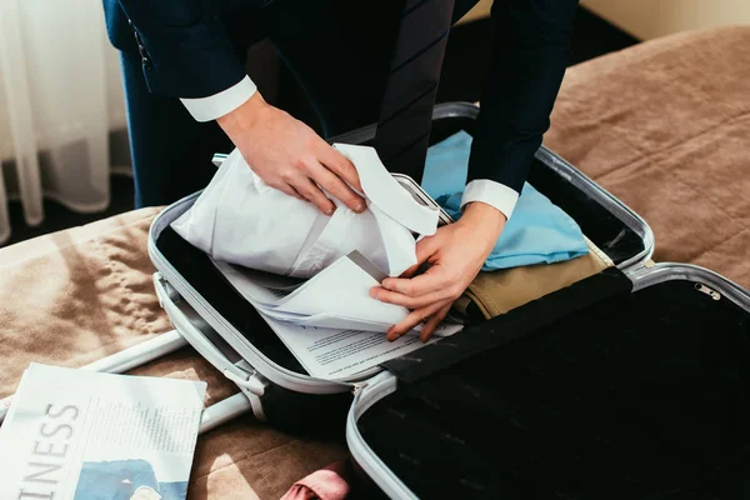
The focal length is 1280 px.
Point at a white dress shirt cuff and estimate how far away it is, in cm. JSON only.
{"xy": [220, 101], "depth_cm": 131.5}
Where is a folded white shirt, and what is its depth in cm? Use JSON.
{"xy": [300, 224], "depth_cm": 135.5}
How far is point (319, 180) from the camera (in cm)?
131.2
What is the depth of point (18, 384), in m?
1.375
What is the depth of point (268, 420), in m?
1.361
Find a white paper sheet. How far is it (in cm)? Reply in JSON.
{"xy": [345, 349], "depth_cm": 136.9}
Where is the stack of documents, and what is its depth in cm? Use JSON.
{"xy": [329, 316], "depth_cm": 133.1}
